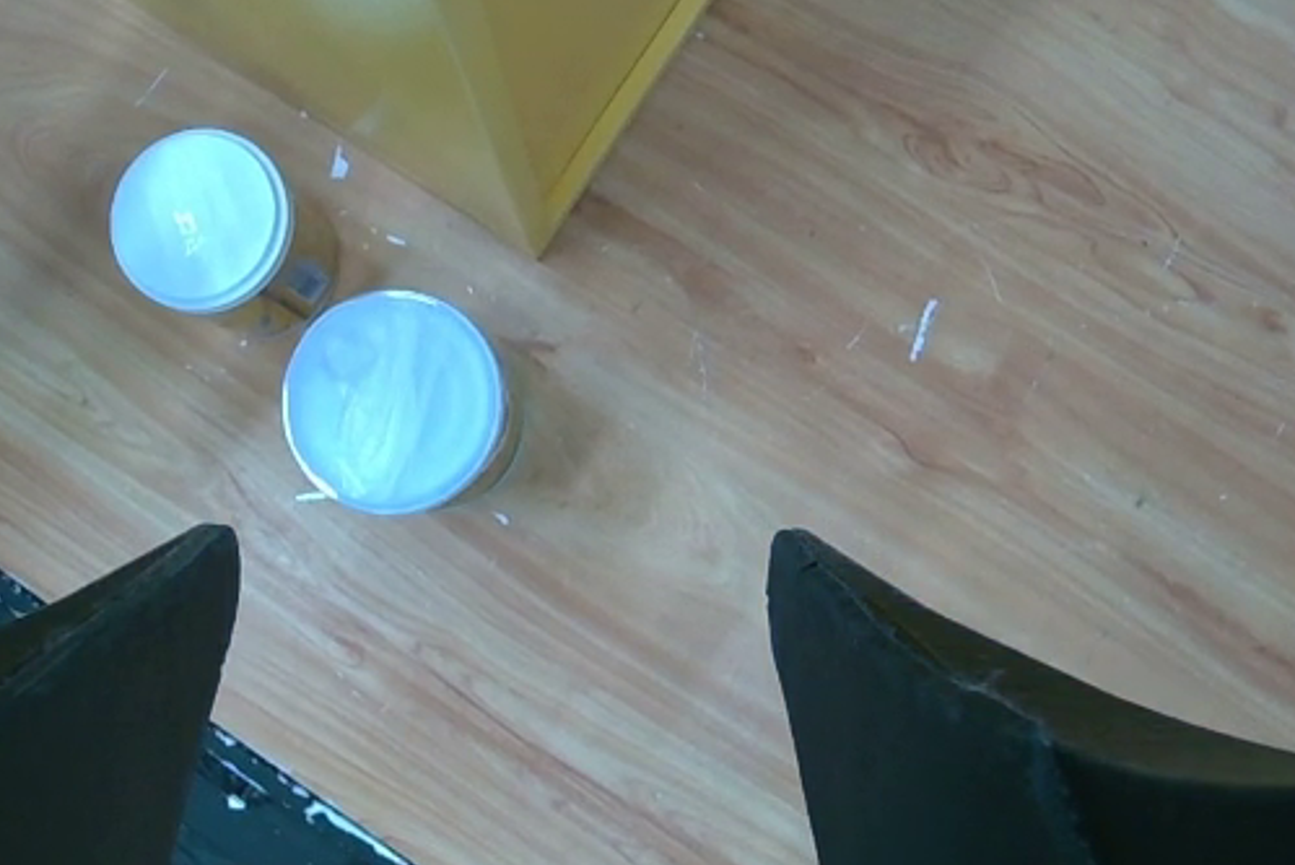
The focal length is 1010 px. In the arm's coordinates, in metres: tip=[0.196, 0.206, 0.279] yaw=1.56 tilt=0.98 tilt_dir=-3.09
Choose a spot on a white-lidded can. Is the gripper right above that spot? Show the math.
White-lidded can: pixel (403, 416)
Going straight down, the gripper lands at: (581, 542)
Gap right in the picture ≈ -0.054 m
Gap up in the picture ≈ 0.042 m
Picture right, in the arm's axes = (cos(yaw), sin(yaw)) = (cos(1.56), sin(1.56)) = (0.011, 1.000)
Picture up, in the arm's axes = (-sin(yaw), cos(yaw)) = (-1.000, 0.011)
Move = gap right × picture right + gap up × picture up = -0.054 × (0.011, 1.000) + 0.042 × (-1.000, 0.011) = (-0.043, -0.054) m
Target = tip + move = (0.196, 0.206) + (-0.043, -0.054) = (0.153, 0.152) m
Distance to move = √((-0.043)² + (-0.054)²) = 0.069 m
Lined up (within 0.02 m)? 0.069 ≥ 0.02, so no
